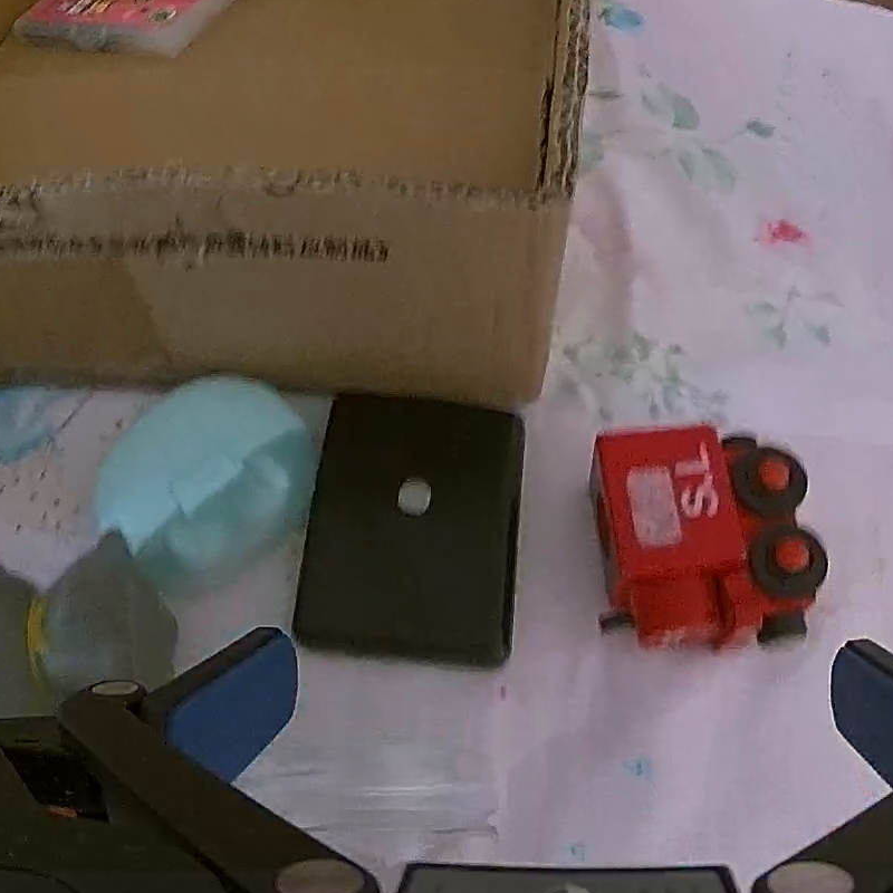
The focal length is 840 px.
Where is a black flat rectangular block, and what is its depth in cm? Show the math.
Pixel: (410, 525)
Edge pixels: (310, 518), (517, 542)
Size in pixels = √((517 − 310)² + (542 − 518)²) = 208 px
True size ≈ 5.0 cm
Distance = focal length × true size ÷ size in pixels = 840 × 5.0 ÷ 208 = 20.2 cm
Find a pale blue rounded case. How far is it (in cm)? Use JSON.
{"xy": [204, 491], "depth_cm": 17.7}
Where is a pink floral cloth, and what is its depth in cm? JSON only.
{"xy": [818, 185], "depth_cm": 28.4}
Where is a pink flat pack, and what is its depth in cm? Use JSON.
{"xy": [126, 8], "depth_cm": 26.1}
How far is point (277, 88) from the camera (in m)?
0.256
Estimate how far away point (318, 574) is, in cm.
18.5
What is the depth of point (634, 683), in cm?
19.0
